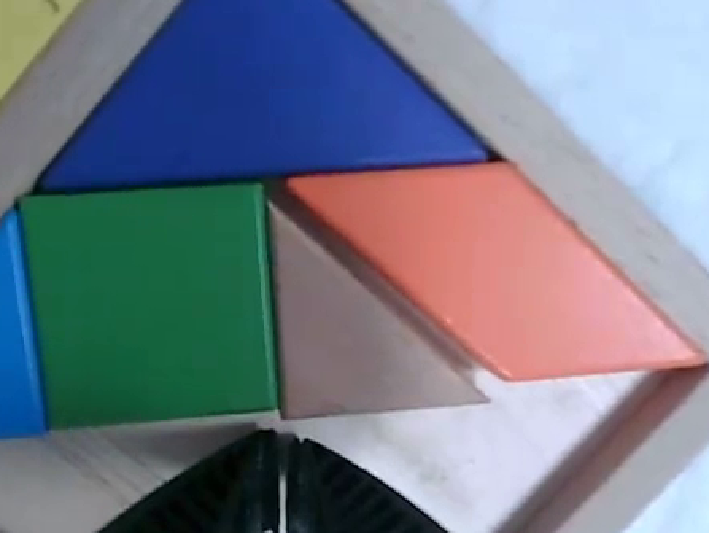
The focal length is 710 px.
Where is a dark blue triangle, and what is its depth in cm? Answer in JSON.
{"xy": [264, 96], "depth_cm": 10.6}
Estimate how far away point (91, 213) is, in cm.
10.6
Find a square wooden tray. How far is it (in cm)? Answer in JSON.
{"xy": [657, 271], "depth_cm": 11.8}
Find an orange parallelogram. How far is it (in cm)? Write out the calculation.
Location: (485, 272)
Edge pixels: (443, 331), (552, 207)
Size in pixels = √((552 − 443)² + (331 − 207)²) = 165 px
Real size ≈ 2.6 cm
Depth = focal length × real size ÷ size in pixels = 710 × 2.6 ÷ 165 = 11.2 cm
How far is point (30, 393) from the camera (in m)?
0.11
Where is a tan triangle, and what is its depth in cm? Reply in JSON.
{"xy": [350, 349], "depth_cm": 11.3}
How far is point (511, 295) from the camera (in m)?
0.12
